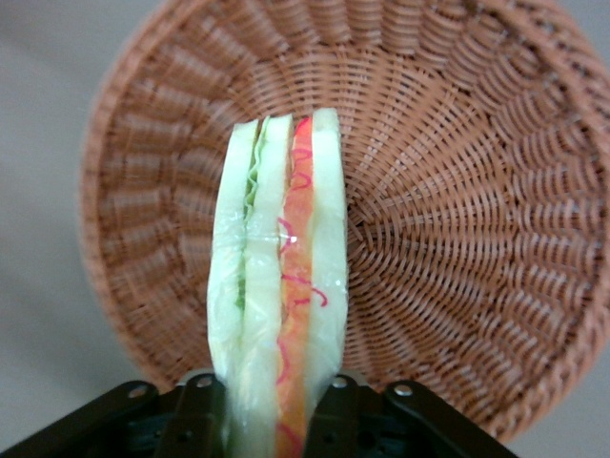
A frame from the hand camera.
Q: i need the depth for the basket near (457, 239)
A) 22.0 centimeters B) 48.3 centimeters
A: A
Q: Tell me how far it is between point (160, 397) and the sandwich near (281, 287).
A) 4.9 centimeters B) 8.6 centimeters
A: A
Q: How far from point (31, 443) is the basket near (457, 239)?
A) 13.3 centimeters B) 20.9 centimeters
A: B
